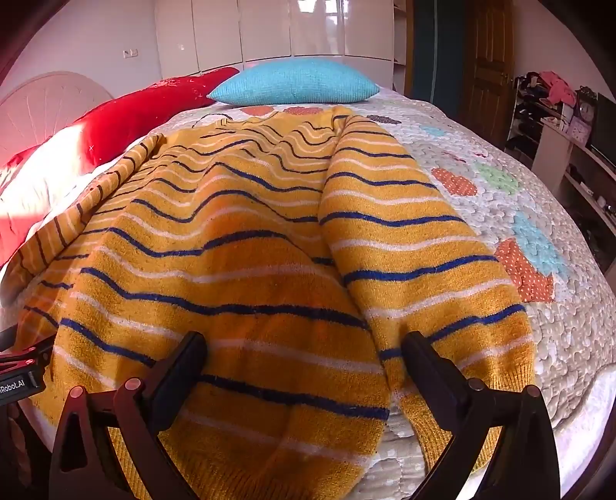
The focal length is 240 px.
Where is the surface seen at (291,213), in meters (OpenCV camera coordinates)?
(-0.009, -0.037, 0.170)

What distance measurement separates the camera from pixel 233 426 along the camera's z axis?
84 mm

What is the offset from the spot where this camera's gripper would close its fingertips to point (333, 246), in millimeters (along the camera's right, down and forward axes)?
(15, -47, 3)

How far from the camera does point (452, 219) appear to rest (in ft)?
0.501

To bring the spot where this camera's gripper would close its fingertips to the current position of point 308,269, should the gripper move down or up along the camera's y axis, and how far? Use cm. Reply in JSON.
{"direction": "up", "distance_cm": 3.4}

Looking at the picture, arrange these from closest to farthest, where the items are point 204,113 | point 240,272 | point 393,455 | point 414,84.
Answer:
1. point 393,455
2. point 240,272
3. point 204,113
4. point 414,84

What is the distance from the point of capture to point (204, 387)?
0.318 ft

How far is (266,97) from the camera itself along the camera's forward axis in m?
0.496

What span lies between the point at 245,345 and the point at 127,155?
16.08 inches

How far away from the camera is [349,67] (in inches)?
18.16

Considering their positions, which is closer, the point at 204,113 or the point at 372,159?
the point at 372,159

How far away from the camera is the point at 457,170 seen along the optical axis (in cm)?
23.9

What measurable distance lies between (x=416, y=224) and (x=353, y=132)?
13.2 centimetres

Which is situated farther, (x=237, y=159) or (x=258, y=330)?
(x=237, y=159)

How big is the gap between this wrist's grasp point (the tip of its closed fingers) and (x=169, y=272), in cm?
9.5

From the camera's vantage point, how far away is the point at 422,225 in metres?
0.151

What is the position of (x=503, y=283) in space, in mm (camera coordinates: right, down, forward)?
(125, 11, 110)

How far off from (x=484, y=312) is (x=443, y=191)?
0.148 metres

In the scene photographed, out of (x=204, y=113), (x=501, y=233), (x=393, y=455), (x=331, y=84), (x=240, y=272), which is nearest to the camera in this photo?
(x=393, y=455)

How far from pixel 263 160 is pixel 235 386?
18.3cm

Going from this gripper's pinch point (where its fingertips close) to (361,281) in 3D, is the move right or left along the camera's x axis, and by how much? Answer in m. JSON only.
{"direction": "right", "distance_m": 0.028}

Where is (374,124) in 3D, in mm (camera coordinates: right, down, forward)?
(84, -169, 238)

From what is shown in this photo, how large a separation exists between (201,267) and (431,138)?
1.312 feet

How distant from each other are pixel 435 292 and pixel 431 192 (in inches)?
3.73

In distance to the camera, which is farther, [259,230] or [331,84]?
[331,84]

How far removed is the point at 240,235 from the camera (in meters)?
0.132

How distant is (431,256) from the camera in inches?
5.29
